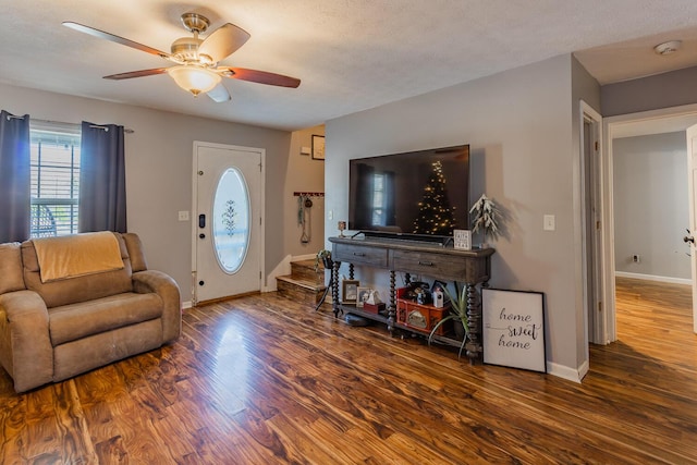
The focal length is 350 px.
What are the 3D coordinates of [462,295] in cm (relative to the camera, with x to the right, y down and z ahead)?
(96, 53, 293)

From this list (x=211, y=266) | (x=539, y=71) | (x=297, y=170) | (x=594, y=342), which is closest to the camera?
(x=539, y=71)

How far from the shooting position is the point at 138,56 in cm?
259

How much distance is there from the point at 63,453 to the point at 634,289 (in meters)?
6.50

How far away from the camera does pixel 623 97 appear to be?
10.1 ft

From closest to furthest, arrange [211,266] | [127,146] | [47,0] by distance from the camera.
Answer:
[47,0] < [127,146] < [211,266]

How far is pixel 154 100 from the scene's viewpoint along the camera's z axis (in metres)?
3.68

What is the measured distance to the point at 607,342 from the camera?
3.17 m

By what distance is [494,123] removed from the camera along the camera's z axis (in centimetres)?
293

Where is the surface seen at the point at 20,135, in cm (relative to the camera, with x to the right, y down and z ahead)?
(-297, -88, 316)

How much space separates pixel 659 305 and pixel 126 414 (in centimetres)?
552

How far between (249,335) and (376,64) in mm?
2683

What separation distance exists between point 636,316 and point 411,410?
10.9 ft

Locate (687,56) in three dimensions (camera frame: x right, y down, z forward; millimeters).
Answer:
(2500, -1300, 2574)

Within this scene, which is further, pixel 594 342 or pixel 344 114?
pixel 344 114

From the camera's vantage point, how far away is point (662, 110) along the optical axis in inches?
112

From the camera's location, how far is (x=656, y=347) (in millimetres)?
3033

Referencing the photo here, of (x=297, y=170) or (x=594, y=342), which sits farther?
(x=297, y=170)

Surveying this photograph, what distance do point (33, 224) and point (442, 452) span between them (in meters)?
4.02

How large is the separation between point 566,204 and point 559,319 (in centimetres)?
86

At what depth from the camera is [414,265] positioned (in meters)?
3.12

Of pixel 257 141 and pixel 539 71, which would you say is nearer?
pixel 539 71

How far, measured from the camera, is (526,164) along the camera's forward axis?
2738mm
